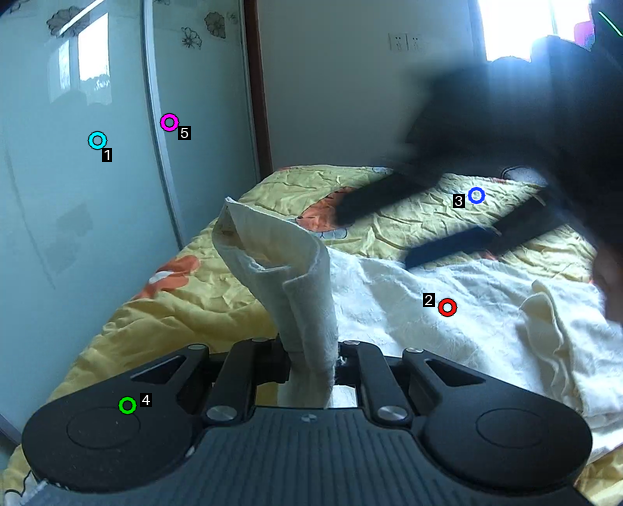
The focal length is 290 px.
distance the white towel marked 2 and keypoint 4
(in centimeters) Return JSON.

{"result_cm": 25.4}

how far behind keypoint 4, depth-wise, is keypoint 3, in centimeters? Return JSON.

{"result_cm": 48.0}

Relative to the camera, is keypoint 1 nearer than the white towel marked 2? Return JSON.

{"result": false}

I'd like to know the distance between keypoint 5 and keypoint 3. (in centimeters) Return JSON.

{"result_cm": 86.6}

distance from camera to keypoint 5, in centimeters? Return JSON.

{"result_cm": 75.1}

